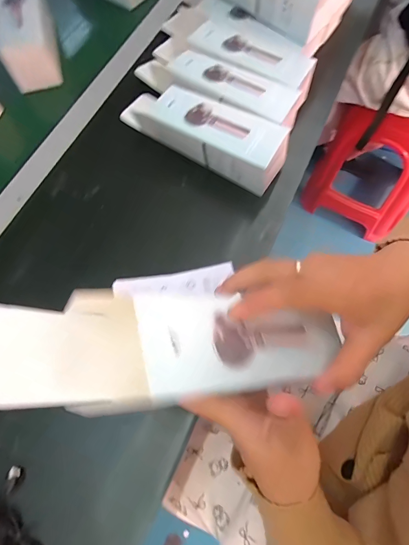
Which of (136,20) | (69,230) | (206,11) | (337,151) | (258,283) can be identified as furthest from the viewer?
(337,151)

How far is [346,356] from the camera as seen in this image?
0.670ft

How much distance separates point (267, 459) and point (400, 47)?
0.929 metres

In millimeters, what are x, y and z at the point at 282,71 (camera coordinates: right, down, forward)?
(99, -252, 411)

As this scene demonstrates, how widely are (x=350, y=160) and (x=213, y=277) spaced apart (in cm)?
102.8

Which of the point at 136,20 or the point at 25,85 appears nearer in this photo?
the point at 25,85

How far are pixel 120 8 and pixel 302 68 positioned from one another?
0.366 m

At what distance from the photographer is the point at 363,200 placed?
1261 mm

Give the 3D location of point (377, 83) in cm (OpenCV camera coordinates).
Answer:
(41.1, -44.5, 76.3)

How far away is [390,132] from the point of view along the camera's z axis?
2.780 feet

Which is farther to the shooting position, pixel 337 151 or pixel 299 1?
pixel 337 151

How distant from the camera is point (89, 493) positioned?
32.1 cm

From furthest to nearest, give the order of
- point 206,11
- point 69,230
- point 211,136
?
1. point 206,11
2. point 69,230
3. point 211,136

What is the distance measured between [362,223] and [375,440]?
3.091 feet

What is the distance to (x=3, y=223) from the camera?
1.338 ft

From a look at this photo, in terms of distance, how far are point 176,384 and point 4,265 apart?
334 millimetres

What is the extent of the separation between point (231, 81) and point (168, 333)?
357 mm

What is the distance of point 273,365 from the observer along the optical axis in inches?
7.60

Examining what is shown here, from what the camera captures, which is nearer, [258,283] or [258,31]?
[258,283]

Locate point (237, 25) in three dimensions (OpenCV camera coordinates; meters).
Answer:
(0.045, -0.329, 0.443)

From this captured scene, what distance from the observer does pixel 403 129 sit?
0.833m

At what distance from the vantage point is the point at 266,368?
0.189m

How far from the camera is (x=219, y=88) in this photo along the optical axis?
397 mm
